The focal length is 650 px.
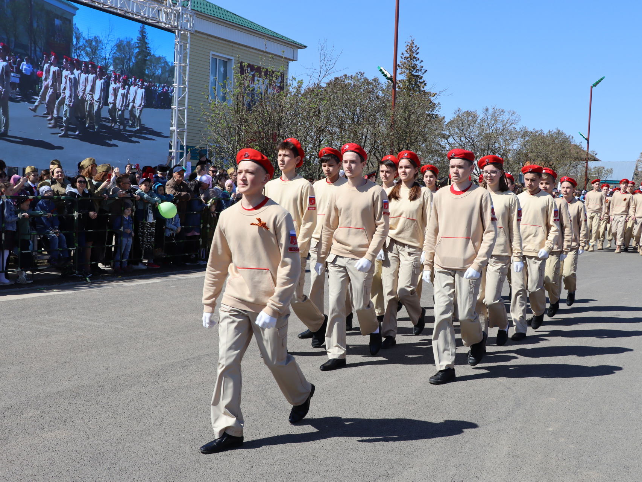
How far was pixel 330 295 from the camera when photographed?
6.29 meters

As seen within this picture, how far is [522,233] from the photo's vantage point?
28.2ft

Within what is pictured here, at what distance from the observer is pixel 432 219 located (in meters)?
6.30

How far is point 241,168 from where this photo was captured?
4245mm

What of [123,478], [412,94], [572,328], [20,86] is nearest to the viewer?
[123,478]

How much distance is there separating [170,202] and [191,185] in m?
1.38

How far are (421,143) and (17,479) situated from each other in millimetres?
24239

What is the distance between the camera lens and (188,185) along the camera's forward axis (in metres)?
13.2

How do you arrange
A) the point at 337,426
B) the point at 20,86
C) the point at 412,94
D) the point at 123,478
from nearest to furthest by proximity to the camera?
the point at 123,478
the point at 337,426
the point at 20,86
the point at 412,94

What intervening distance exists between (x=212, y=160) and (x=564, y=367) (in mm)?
21080

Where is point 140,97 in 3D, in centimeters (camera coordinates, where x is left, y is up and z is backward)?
(639, 506, -2283)

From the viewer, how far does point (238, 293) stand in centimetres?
424

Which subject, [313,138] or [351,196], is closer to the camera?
[351,196]

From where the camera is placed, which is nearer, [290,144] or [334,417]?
[334,417]

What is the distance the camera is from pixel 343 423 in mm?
4645

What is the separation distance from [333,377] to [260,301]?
187 cm

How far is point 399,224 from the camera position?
752 centimetres

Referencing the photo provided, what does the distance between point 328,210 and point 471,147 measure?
3630 centimetres

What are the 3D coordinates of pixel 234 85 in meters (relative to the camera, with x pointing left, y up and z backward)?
(2.79, 4.99, -20.73)

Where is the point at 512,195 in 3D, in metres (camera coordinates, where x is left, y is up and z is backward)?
(-2.11, 0.50, -7.11)

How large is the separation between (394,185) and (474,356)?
2522 mm

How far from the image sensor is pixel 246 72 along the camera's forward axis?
825 inches
